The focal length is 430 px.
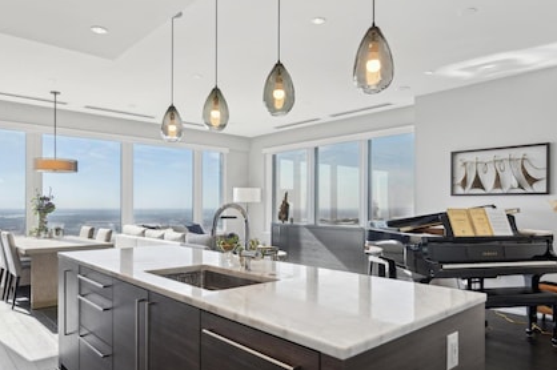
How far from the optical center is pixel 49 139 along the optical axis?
22.3ft

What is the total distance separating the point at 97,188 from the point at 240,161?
3156mm

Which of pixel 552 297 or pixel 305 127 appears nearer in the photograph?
pixel 552 297

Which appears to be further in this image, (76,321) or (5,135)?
(5,135)

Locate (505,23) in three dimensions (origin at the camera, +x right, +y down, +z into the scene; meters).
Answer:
(1.84, -1.31, 3.55)

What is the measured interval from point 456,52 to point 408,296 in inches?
128

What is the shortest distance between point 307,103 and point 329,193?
223cm

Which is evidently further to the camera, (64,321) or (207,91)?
(207,91)

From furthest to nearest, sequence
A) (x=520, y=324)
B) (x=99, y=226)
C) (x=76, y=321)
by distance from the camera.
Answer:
1. (x=99, y=226)
2. (x=520, y=324)
3. (x=76, y=321)

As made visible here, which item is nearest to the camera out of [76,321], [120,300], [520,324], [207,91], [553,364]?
[120,300]

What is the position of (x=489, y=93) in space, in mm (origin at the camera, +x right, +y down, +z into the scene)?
(2495, -1071, 5126)

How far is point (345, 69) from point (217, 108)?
229cm

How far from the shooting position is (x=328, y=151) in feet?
26.5

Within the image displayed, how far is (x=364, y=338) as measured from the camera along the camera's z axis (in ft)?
3.82

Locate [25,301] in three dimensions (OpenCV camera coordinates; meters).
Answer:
(-3.18, 1.47, 5.24)

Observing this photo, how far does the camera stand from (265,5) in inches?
127

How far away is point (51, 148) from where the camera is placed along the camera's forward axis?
6826 mm

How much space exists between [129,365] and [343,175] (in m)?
6.14

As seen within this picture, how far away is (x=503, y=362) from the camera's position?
10.9ft

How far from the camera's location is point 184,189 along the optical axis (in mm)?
8568

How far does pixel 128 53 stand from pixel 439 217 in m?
3.49

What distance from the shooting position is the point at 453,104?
545 cm

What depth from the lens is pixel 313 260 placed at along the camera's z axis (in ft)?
25.0
